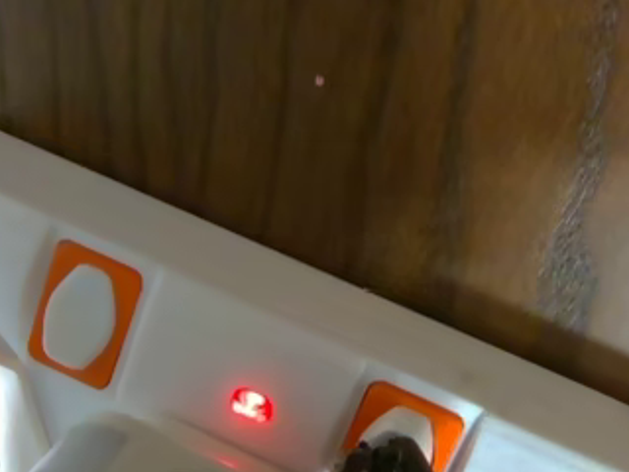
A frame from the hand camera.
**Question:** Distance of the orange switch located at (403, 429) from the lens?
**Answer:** Approximately 9.7 cm

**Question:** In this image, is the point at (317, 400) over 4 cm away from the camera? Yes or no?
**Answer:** Yes

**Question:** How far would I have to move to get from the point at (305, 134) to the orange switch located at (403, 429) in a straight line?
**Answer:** Approximately 4.9 cm

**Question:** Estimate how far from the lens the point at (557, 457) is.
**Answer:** Approximately 9.2 cm

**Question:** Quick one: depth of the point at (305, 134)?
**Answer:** Approximately 10.4 cm

